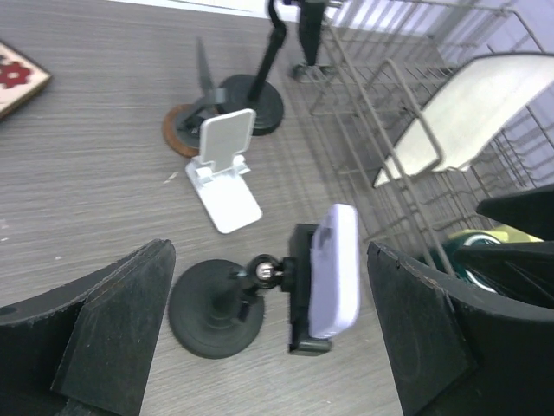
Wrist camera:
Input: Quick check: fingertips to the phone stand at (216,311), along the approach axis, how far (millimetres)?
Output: Along the tool axis, the phone stand at (216,311) sits beyond the tool tip by 74 millimetres.
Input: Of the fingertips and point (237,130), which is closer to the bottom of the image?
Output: The fingertips are nearer the bottom of the image than point (237,130).
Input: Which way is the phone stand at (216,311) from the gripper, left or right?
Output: Horizontally, the phone stand at (216,311) is offset from the gripper to the left.
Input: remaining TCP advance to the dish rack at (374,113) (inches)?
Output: The dish rack at (374,113) lies ahead of the gripper tips, along the gripper axis, by 10.0 inches.
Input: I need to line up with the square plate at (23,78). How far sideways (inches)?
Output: For the fingers to line up with the square plate at (23,78), the hand should shift 12.1 inches left.
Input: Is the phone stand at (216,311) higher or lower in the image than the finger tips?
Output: In the image, the phone stand at (216,311) appears lower than the finger tips.
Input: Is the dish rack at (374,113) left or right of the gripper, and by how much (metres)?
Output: Measured sideways from the fingers, the position of the dish rack at (374,113) is 0.117 metres right.
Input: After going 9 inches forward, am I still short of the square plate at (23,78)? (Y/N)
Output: Y
